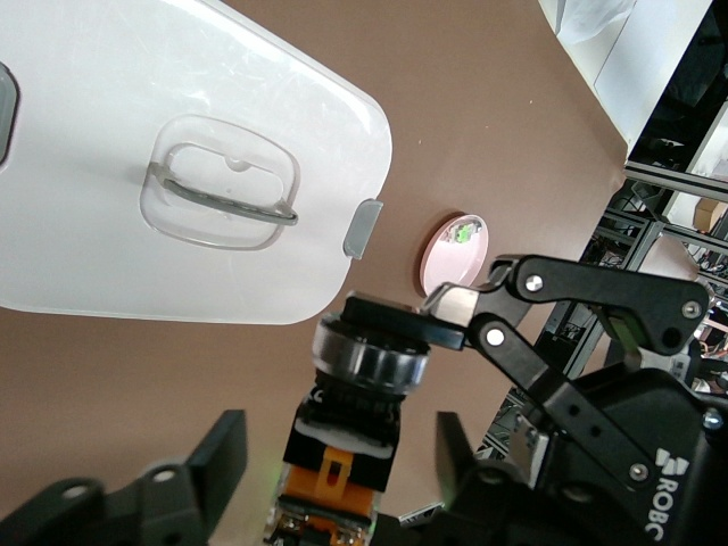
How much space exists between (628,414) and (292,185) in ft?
1.019

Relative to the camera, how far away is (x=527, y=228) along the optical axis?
1000mm

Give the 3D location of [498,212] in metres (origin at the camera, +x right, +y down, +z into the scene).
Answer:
(0.267, -0.134, 0.896)

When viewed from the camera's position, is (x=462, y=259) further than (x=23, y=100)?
Yes

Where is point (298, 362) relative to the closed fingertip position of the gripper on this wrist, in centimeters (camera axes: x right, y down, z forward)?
(-9.9, 7.2, 53.7)

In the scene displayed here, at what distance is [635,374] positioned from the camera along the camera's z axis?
0.153 metres

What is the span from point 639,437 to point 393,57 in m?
0.553

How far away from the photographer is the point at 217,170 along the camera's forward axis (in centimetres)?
33.5

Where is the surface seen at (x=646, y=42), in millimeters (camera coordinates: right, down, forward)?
(648, -547, 1015)

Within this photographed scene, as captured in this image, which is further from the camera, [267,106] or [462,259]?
[462,259]

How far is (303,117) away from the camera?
0.364 metres

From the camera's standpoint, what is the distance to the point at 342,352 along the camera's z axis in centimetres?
14.6

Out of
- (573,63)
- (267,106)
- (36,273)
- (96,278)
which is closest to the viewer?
(36,273)

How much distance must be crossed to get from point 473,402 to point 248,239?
101.1 cm

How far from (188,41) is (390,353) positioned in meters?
0.259

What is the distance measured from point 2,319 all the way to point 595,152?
1.166 meters

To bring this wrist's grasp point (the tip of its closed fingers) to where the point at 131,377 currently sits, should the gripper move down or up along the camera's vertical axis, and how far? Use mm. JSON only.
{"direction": "down", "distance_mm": 57}

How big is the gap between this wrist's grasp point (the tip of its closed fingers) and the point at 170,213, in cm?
23.7

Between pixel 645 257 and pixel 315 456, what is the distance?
1.953 metres

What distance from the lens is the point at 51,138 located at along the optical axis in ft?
0.852

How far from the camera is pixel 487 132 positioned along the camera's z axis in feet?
2.505

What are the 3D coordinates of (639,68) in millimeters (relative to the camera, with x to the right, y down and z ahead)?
(652, -501, 1047)

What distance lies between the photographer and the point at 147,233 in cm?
32.0

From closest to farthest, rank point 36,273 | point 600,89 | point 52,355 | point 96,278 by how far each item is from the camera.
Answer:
point 36,273 → point 96,278 → point 52,355 → point 600,89

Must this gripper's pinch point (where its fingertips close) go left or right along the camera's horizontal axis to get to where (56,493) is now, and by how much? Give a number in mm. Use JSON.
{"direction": "left", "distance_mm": 62}

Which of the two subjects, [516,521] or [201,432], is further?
[201,432]

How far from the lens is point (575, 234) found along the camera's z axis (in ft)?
3.912
